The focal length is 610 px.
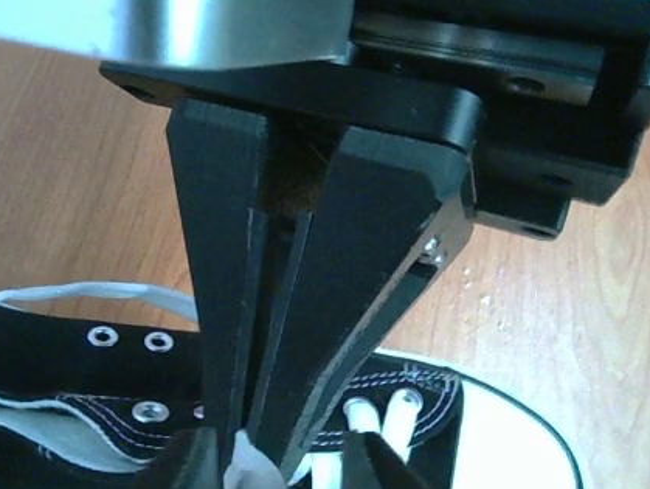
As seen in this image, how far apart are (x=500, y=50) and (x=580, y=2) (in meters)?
0.012

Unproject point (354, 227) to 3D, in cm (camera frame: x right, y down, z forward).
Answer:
(0.4, -0.3, 9.6)

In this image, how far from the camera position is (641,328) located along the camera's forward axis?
11.16 inches

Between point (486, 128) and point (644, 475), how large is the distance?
0.211m

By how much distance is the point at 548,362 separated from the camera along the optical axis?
10.38 inches

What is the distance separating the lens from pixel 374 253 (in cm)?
9.6

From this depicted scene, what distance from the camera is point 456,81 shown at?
103 mm

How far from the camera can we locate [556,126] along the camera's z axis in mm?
105

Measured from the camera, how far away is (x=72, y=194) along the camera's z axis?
0.779ft

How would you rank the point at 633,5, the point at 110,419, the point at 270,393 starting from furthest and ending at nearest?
the point at 110,419 → the point at 270,393 → the point at 633,5

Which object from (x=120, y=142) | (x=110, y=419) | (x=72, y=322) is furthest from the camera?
(x=120, y=142)

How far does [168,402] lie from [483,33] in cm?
12.6

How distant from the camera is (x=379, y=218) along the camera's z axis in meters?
0.095

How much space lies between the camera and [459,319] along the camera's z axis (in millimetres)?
261

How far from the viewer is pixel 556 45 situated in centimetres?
9.3

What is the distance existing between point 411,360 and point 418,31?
5.50 inches

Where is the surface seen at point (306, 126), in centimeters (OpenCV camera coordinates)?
(-0.3, -2.0, 10.6)

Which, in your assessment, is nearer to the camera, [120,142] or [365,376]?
[365,376]

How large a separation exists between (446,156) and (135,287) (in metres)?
0.163

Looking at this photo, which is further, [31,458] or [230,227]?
[31,458]

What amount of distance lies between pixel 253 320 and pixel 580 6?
0.236 feet

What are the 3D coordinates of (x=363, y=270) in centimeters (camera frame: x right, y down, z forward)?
(0.6, 0.4, 9.8)

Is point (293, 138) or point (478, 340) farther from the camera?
point (478, 340)
